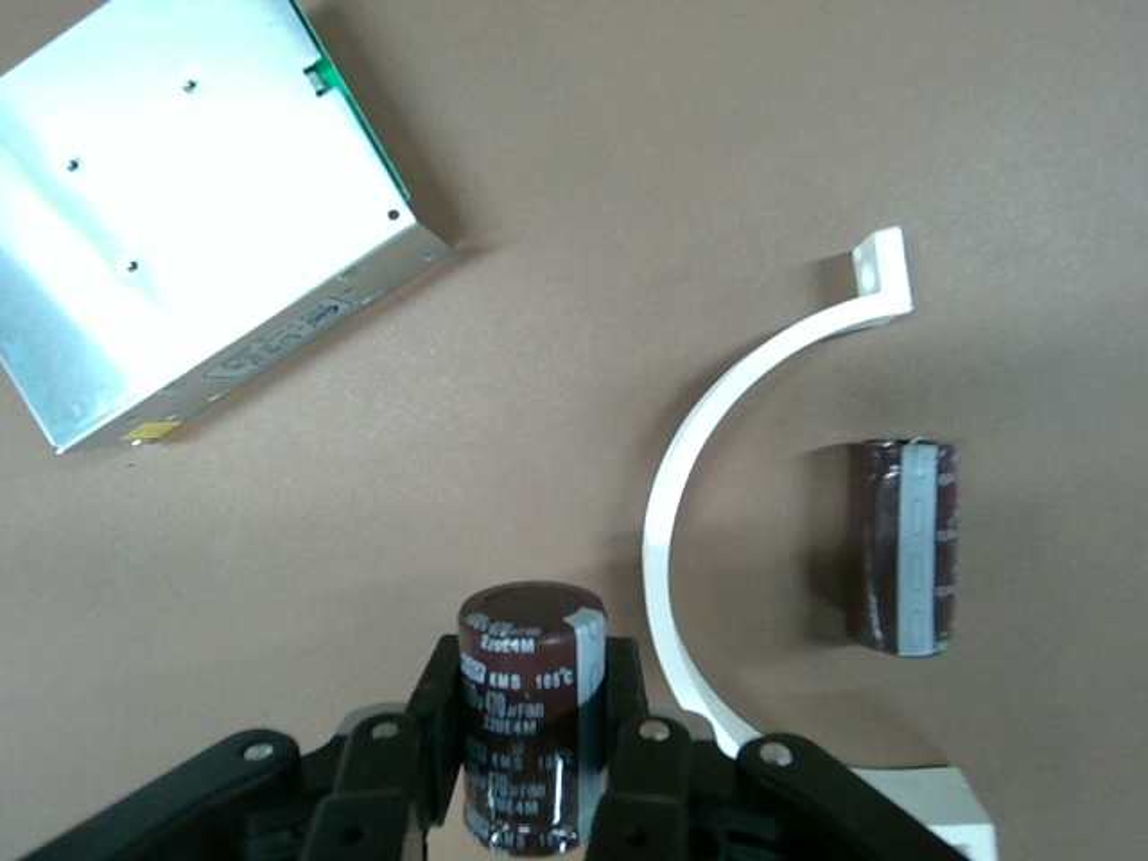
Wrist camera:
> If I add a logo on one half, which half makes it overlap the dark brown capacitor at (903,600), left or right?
right
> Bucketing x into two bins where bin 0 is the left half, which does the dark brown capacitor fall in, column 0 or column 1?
column 1
